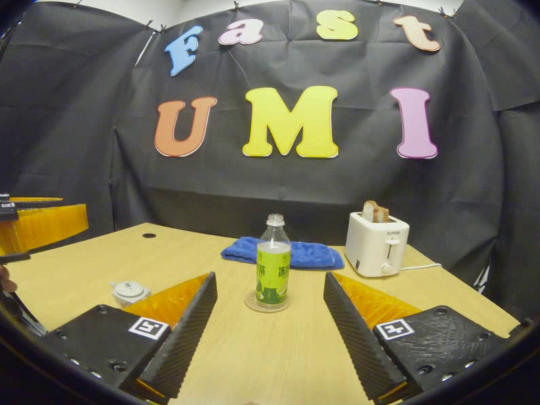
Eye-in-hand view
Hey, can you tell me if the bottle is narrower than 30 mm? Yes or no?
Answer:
no
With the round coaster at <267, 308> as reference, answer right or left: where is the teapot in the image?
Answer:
left
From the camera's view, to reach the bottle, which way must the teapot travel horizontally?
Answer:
right
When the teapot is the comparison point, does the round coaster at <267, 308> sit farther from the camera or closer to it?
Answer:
farther
